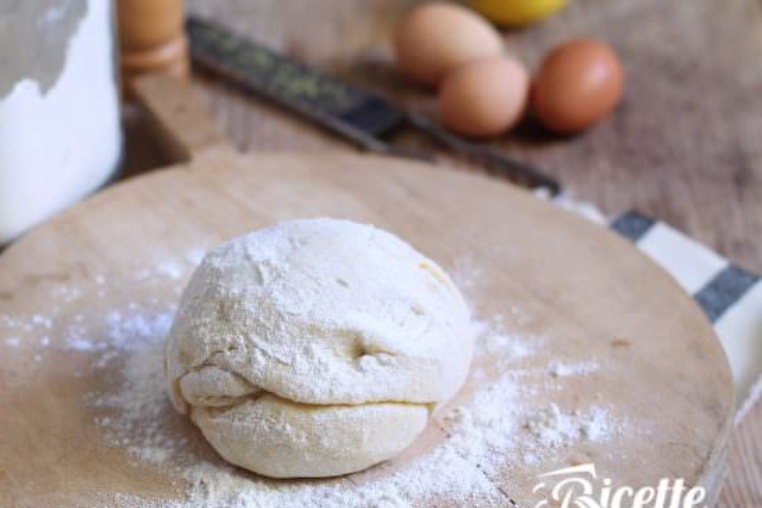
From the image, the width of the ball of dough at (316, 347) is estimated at 11.7 cm.
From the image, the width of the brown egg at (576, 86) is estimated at 4.5 cm.
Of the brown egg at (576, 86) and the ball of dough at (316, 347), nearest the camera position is the ball of dough.
